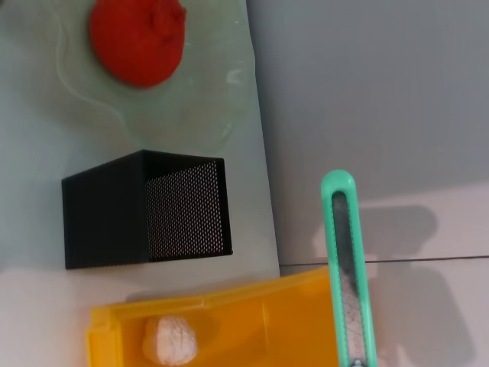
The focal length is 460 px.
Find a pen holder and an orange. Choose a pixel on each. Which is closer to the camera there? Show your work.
Pen holder: pixel (146, 211), depth ≈ 28.6 cm
Orange: pixel (137, 39), depth ≈ 37.3 cm
Depths: 28.6 < 37.3
Closer: pen holder
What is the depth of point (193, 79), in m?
0.46
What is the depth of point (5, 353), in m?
0.32
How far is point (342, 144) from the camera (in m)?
0.48
